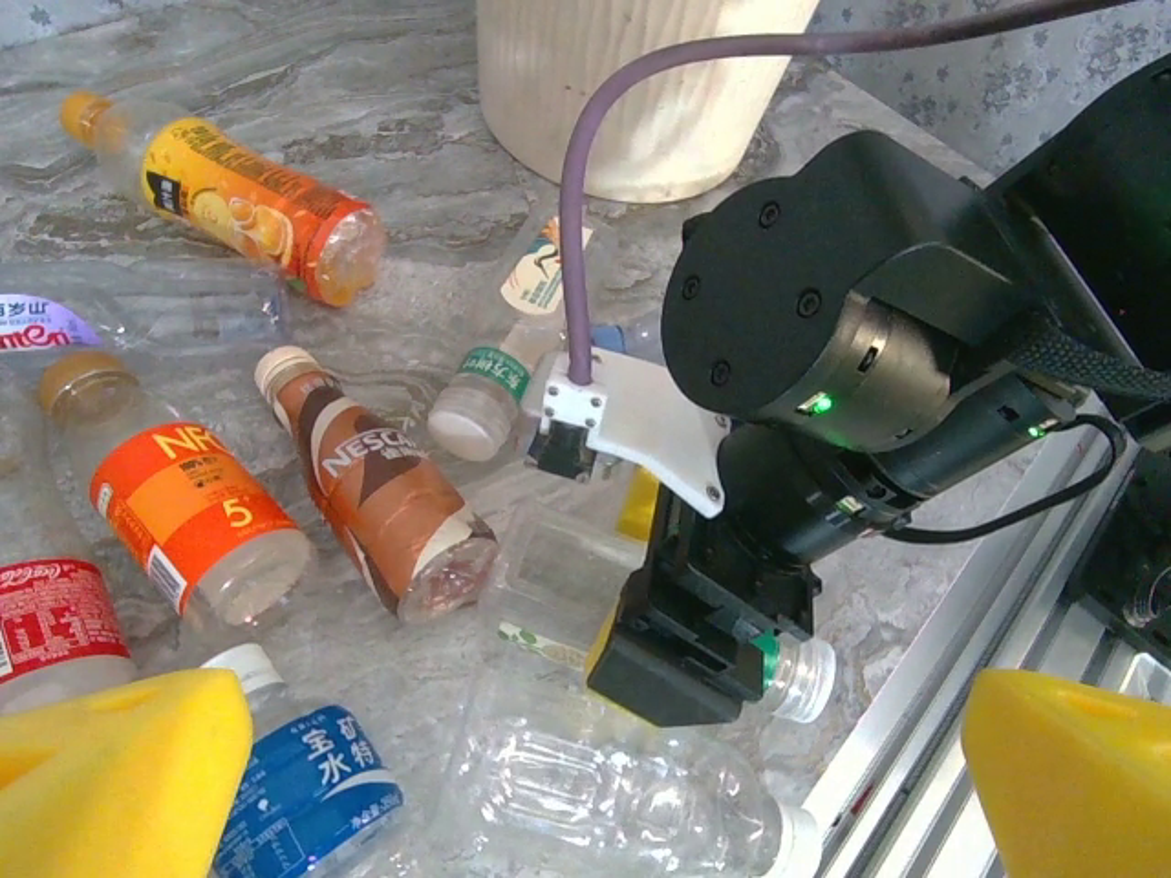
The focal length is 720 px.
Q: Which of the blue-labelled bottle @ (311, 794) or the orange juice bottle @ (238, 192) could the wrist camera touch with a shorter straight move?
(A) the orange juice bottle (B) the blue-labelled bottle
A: (B)
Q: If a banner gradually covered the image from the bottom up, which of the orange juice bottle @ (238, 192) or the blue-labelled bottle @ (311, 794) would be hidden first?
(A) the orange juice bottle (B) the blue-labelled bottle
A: (B)
